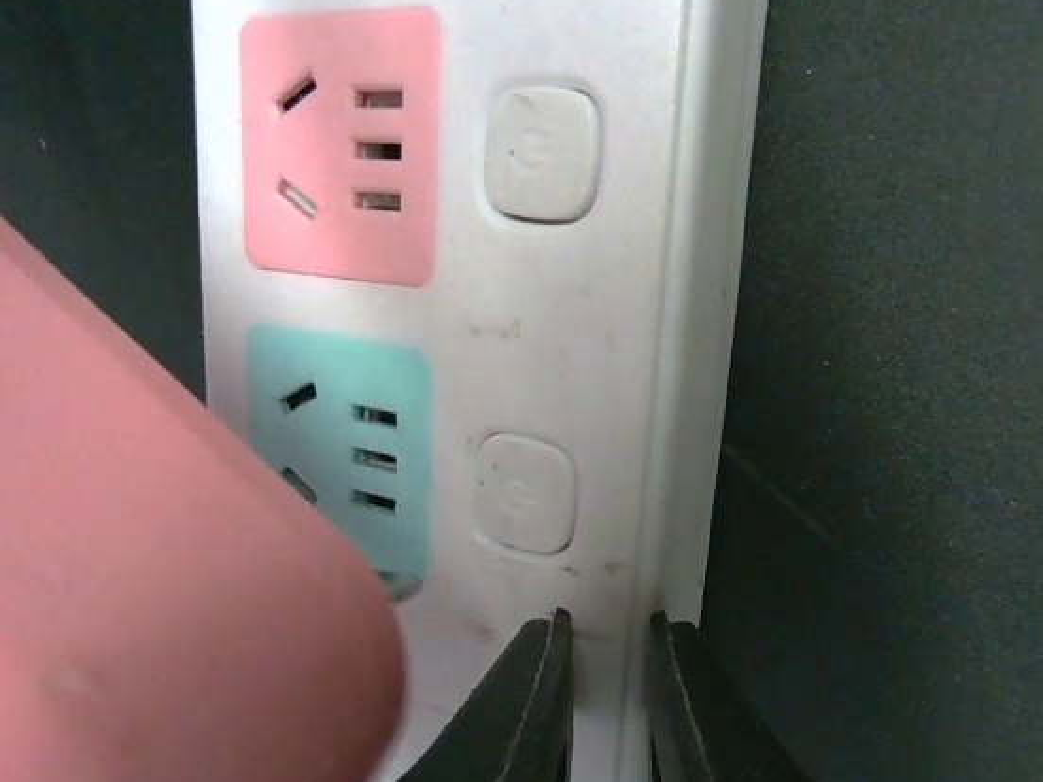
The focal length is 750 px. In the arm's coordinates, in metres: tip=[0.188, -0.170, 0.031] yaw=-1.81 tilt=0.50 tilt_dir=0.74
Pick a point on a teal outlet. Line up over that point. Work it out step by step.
Teal outlet: at (342, 407)
Going straight down, the gripper lands at: (611, 660)
Gap right in the picture ≈ -0.038 m
Gap up in the picture ≈ 0.031 m
Picture right, in the arm's axes = (cos(yaw), sin(yaw)) = (cos(-1.81), sin(-1.81)) = (-0.237, -0.972)
Picture up, in the arm's axes = (-sin(yaw), cos(yaw)) = (0.972, -0.237)
Move = gap right * picture right + gap up * picture up = -0.038 * (-0.237, -0.972) + 0.031 * (0.972, -0.237) = (0.039, 0.030) m
Target = tip + move = (0.188, -0.170) + (0.039, 0.030) = (0.227, -0.140) m
Length of the move = sqrt(0.039^2 + 0.030^2) = 0.049 m
Lined up before moving (within 0.02 m)? 0.049 >= 0.02, so no
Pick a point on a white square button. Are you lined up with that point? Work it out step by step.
White square button: at (543, 129)
Going straight down, the gripper lands at: (611, 660)
Gap right in the picture ≈ -0.007 m
Gap up in the picture ≈ 0.065 m
Picture right, in the arm's axes = (cos(yaw), sin(yaw)) = (cos(-1.81), sin(-1.81)) = (-0.237, -0.972)
Picture up, in the arm's axes = (-sin(yaw), cos(yaw)) = (0.972, -0.237)
Move = gap right * picture right + gap up * picture up = -0.007 * (-0.237, -0.972) + 0.065 * (0.972, -0.237) = (0.065, -0.009) m
Target = tip + move = (0.188, -0.170) + (0.065, -0.009) = (0.253, -0.179) m
Length of the move = sqrt(0.065^2 + (-0.009)^2) = 0.066 m
Lined up (within 0.02 m)? 0.066 >= 0.02, so no
